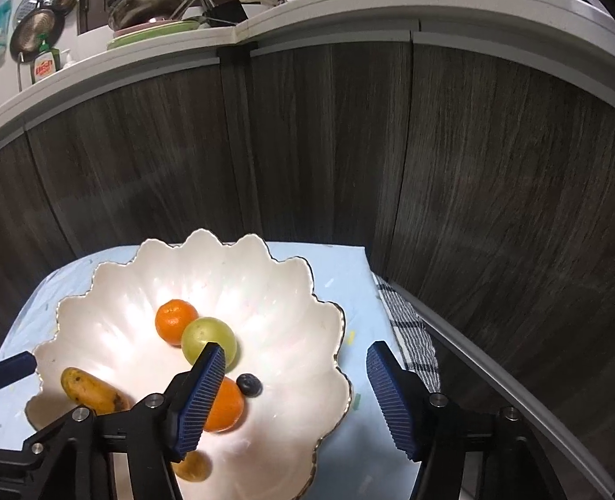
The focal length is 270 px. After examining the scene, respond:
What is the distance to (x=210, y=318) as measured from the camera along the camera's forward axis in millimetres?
208

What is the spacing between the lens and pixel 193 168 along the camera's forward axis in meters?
0.51

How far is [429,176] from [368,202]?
0.11 metres

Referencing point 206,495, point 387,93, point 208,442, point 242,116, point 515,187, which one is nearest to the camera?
point 206,495

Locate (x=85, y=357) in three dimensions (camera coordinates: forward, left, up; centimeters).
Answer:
(18.9, 22.3, -10.3)

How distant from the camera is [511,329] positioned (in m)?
0.23

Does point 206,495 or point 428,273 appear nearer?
point 206,495

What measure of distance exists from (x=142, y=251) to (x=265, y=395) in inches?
7.87

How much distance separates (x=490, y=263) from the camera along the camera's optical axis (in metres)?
0.23

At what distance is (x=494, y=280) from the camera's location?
0.766ft

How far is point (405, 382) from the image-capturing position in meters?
0.08

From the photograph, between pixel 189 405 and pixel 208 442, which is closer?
pixel 189 405

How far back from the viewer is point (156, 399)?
2.64 inches

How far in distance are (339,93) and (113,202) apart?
0.44 meters

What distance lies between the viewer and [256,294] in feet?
0.84

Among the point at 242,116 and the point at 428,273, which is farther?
the point at 242,116

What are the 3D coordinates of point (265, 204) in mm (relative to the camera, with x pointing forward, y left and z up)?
(619, 95, 107)

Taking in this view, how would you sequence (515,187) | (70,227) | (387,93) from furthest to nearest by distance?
(70,227)
(387,93)
(515,187)

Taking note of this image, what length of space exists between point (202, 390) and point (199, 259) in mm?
214

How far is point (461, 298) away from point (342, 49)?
0.33 m

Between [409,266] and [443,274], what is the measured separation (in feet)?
0.17

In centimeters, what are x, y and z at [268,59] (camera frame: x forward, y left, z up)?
(38.3, 6.1, 33.1)

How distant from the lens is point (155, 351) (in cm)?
22.7
